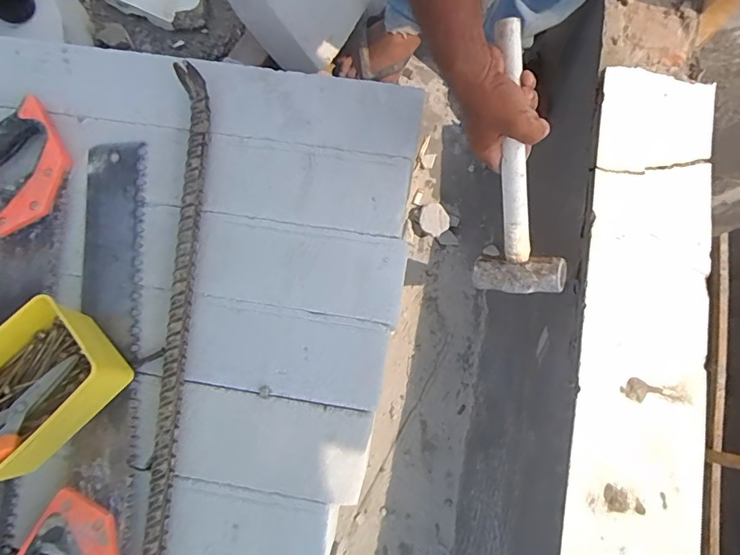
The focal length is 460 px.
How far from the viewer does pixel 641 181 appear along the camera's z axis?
0.533 m

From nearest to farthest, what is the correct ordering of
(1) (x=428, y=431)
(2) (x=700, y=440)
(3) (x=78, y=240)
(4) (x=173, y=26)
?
(2) (x=700, y=440)
(3) (x=78, y=240)
(1) (x=428, y=431)
(4) (x=173, y=26)

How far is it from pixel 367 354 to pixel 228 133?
1.040 feet

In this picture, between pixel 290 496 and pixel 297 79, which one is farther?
pixel 297 79

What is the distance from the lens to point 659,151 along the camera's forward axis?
537 mm

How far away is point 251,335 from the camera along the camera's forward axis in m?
0.527

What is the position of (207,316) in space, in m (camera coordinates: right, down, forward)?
(-0.186, 0.044, 0.530)

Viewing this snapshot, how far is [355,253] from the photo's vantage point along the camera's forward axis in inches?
21.30

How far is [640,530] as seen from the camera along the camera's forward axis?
0.460 meters

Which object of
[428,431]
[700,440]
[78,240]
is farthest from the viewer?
[428,431]

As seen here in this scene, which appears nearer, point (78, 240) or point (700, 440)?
point (700, 440)

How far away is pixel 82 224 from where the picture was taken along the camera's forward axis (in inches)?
21.81

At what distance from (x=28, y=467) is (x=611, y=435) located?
59.0 cm

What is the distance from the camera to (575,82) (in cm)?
63.7

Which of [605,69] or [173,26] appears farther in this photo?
[173,26]

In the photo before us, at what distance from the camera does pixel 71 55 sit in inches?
23.49

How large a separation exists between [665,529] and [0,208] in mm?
795

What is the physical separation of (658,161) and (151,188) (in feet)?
1.966

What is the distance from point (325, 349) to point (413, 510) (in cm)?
31.4

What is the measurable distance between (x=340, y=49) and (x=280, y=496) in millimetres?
662

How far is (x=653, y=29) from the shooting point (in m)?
0.604

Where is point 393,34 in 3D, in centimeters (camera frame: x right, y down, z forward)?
(3.8, -38.4, 73.3)

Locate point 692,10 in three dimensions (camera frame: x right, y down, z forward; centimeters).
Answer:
(42.1, -35.0, 60.5)
